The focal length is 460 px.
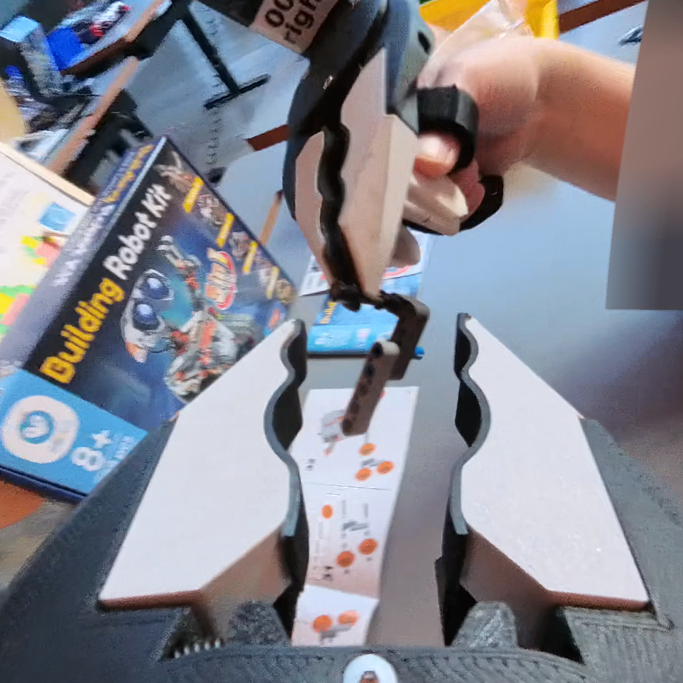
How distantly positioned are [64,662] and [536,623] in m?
0.06

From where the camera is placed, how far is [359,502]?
1.273 ft

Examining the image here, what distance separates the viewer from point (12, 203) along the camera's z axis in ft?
1.56

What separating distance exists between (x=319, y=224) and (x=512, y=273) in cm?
33.1

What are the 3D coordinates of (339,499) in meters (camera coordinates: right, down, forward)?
(0.002, 0.140, 0.400)

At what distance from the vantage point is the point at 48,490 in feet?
1.07

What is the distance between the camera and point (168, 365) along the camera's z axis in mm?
421

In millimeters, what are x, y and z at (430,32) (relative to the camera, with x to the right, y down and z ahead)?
(36, -118, 182)

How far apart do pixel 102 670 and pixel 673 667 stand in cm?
6.8

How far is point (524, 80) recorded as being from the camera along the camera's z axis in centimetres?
21.7

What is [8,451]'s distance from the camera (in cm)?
31.0

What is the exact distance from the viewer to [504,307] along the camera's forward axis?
43.3 centimetres

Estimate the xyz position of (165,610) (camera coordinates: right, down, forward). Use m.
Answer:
(-0.023, 0.036, 0.063)

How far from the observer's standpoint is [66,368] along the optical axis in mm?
347

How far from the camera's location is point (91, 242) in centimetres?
39.0
